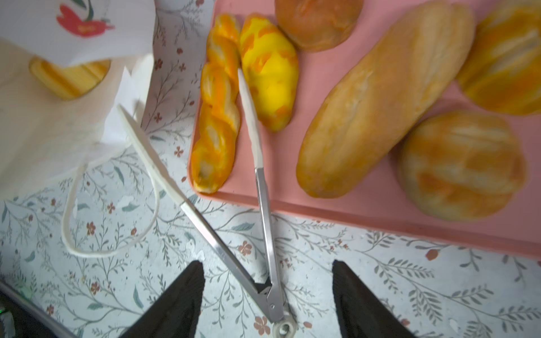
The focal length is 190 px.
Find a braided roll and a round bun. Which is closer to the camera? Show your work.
Braided roll: at (213, 153), depth ~ 20.6 cm
Round bun: at (461, 157), depth ~ 13.1 cm
Comparison: 13.1 < 20.6
Closer: round bun
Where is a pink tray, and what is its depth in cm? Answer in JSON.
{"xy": [376, 207], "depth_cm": 18.1}
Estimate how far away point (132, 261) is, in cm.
25.3
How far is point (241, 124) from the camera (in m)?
0.229
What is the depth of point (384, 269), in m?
0.176
